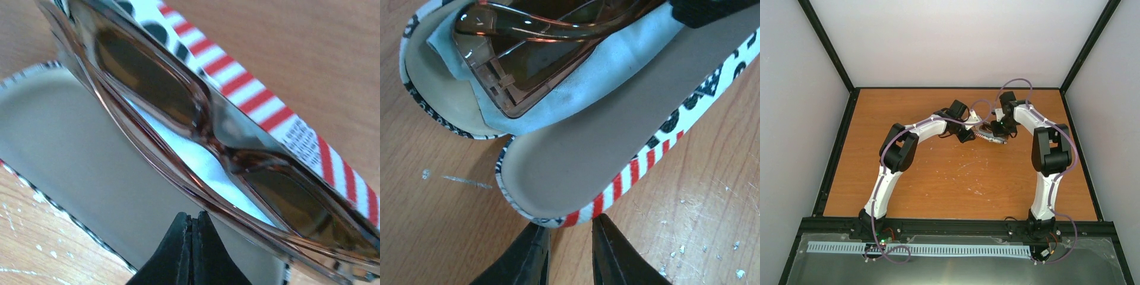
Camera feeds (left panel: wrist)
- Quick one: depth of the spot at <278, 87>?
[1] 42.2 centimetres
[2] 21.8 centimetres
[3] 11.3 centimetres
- 3
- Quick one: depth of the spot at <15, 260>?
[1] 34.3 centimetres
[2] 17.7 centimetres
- 2
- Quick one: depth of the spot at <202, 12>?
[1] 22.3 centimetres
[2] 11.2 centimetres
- 2
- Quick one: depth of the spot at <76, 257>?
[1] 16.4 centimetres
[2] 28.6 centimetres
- 1
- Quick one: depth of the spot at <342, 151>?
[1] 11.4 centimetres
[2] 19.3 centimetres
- 1
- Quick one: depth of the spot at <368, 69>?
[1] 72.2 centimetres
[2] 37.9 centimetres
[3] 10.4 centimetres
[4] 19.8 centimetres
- 3
